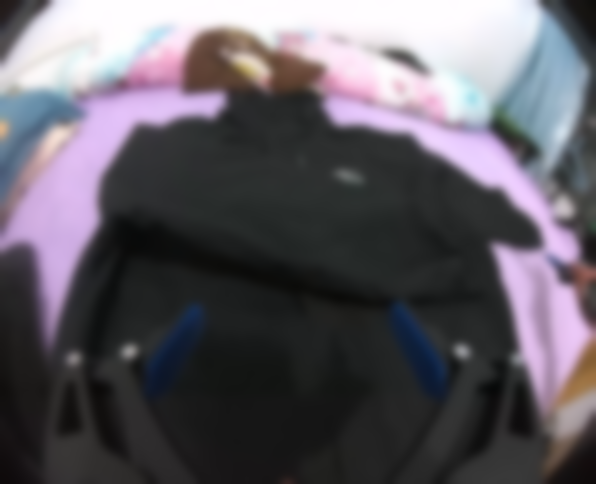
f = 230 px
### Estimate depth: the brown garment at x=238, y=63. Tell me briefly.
0.488 m from the camera.

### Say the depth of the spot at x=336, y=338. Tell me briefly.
Close to 0.185 m.

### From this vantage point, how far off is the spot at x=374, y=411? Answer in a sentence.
That's 0.151 m.

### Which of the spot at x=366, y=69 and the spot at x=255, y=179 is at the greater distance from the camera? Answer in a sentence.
The farther one is the spot at x=366, y=69.

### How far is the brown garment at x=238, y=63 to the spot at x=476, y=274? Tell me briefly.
roughly 0.720 m

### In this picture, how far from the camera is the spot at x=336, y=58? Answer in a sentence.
The spot at x=336, y=58 sits about 0.591 m away.

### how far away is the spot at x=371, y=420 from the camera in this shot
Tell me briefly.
Approximately 0.145 m.

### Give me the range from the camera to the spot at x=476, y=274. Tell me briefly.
Somewhere near 0.246 m.

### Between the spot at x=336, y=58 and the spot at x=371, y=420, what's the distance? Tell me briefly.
~0.897 m

